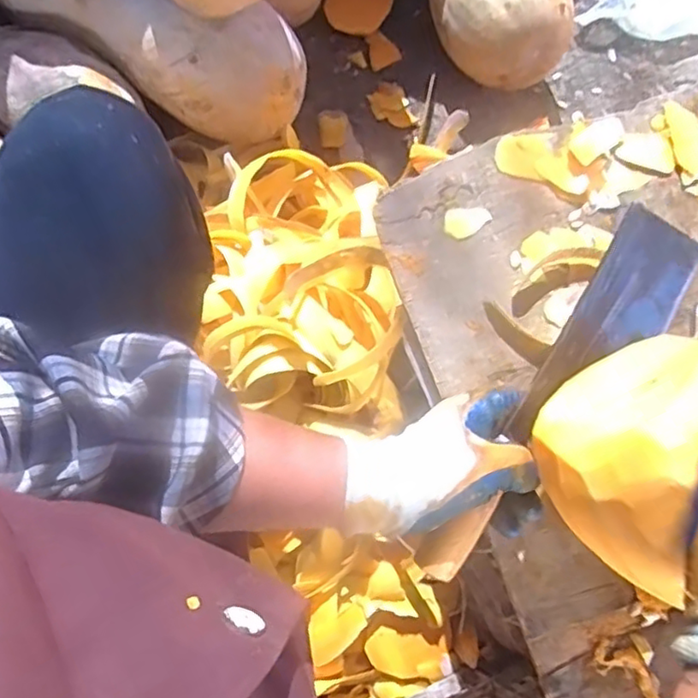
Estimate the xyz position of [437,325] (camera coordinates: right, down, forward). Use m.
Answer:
(0.073, -0.018, 0.534)

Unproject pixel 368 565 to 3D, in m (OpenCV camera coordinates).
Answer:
(0.021, 0.236, 0.667)

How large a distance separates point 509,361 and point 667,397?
0.20 m

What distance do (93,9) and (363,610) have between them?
0.79 m

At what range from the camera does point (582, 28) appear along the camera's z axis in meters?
1.01

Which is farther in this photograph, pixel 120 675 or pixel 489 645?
pixel 489 645

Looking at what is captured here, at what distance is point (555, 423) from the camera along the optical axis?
378mm

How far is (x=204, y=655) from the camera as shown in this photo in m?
0.20

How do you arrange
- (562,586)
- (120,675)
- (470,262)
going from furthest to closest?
(470,262), (562,586), (120,675)

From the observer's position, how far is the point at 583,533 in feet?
1.20

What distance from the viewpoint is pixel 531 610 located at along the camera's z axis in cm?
46.9

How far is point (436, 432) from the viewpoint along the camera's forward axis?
39.2 centimetres

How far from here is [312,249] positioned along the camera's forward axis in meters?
0.63

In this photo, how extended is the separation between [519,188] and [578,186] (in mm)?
51

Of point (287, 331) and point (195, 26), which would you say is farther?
point (195, 26)

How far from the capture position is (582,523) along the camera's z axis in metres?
0.36

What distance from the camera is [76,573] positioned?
19.2 centimetres

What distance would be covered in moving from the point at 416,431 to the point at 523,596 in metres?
0.18

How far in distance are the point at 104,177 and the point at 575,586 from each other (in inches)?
17.37

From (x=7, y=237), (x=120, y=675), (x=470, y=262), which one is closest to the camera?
(x=120, y=675)

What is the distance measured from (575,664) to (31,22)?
941 millimetres

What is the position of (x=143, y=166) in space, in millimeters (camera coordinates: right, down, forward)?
(-127, -111, 401)

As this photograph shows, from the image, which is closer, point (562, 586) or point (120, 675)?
point (120, 675)
